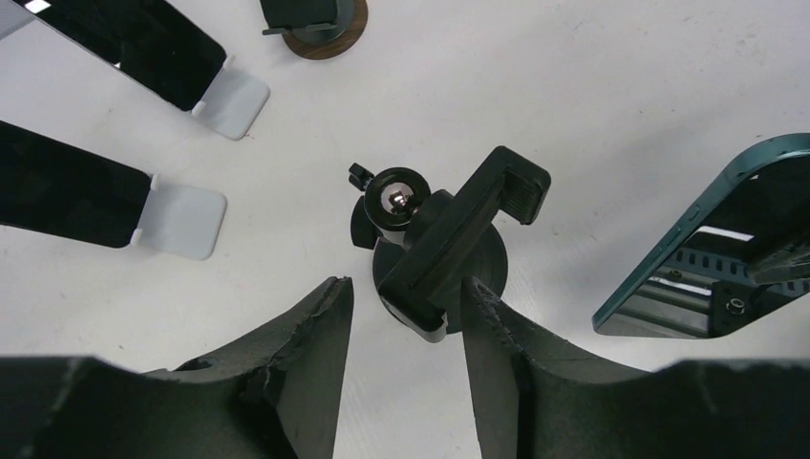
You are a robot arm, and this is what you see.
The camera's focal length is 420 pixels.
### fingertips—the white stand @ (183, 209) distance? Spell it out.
Thirty-four centimetres

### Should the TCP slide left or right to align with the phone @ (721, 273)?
Right

